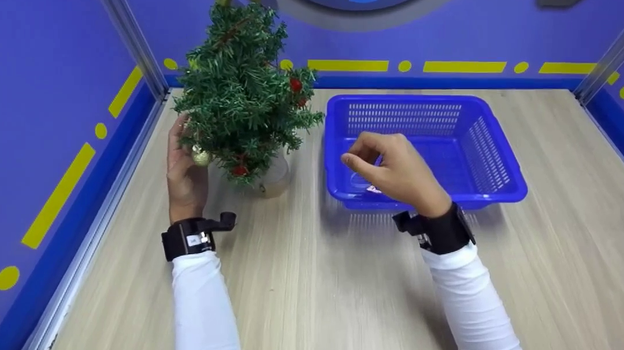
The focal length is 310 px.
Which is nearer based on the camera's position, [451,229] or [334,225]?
[451,229]

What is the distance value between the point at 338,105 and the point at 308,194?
19.9 centimetres

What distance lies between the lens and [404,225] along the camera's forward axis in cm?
44.4

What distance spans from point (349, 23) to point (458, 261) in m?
0.600

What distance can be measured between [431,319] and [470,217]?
221 mm

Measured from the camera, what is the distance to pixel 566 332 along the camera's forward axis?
48.3 centimetres

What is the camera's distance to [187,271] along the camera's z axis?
0.471m

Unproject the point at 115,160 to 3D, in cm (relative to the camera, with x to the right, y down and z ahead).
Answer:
(-46.1, -3.6, 74.2)

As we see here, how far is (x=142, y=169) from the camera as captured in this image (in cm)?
70.1

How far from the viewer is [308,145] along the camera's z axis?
0.729 m

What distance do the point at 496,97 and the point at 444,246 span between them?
0.615m

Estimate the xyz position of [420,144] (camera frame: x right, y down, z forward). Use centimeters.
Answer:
(26.0, -7.4, 71.6)

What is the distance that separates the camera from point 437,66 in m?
0.800

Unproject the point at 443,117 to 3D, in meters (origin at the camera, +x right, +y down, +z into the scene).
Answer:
(0.302, -0.132, 0.681)

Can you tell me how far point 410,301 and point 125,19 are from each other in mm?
853

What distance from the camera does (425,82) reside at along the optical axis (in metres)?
0.833

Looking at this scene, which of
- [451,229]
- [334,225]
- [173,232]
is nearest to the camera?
[451,229]

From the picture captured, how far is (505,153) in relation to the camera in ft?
1.834

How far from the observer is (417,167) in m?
0.394

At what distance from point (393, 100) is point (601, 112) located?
65.3 cm

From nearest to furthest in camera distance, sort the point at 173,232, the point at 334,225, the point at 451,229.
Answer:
the point at 451,229, the point at 173,232, the point at 334,225

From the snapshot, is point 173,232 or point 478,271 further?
point 173,232
